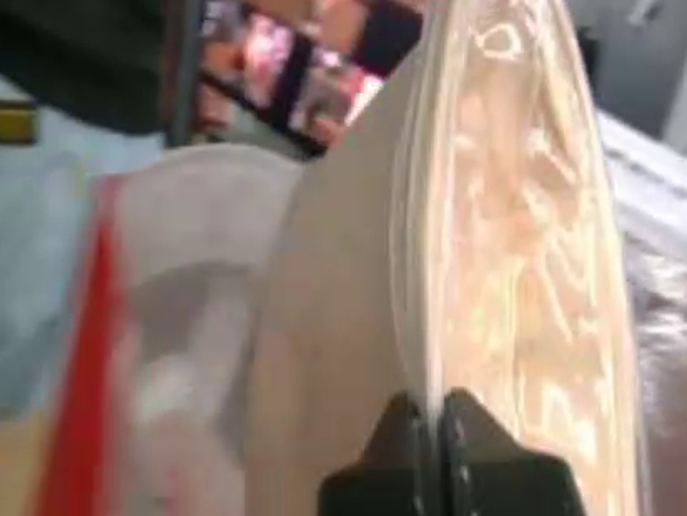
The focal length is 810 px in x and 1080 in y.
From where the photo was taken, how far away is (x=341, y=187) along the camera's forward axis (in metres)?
0.18

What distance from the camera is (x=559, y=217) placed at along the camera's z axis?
0.22 meters

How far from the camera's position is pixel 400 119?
0.17 metres

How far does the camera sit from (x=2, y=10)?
707 mm

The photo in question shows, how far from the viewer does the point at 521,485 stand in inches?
4.59

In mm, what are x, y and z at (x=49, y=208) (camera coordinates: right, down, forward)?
(-267, -32, 750)

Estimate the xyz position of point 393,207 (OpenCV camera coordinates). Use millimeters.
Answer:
(10, -7, 158)

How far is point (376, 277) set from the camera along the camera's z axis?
0.16 m

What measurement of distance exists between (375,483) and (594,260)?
0.12 m

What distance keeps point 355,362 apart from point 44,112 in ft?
2.10

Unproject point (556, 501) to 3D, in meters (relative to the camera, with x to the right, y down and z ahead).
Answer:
(0.031, 0.026, 0.114)

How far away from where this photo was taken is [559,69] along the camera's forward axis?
218 mm

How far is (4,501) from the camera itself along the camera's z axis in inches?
22.31

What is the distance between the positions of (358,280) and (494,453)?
0.05m

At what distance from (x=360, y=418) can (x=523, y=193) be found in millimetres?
76

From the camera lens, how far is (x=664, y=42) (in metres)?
4.89
